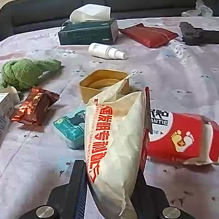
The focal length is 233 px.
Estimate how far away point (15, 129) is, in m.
0.325
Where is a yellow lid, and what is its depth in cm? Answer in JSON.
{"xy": [103, 80], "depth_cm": 37.8}
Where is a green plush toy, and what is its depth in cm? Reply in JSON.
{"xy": [25, 72], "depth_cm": 40.4}
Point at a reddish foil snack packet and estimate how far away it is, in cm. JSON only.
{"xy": [36, 107], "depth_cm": 32.1}
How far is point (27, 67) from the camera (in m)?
0.407
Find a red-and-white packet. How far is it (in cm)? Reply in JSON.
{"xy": [188, 139], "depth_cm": 22.2}
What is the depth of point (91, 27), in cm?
56.2
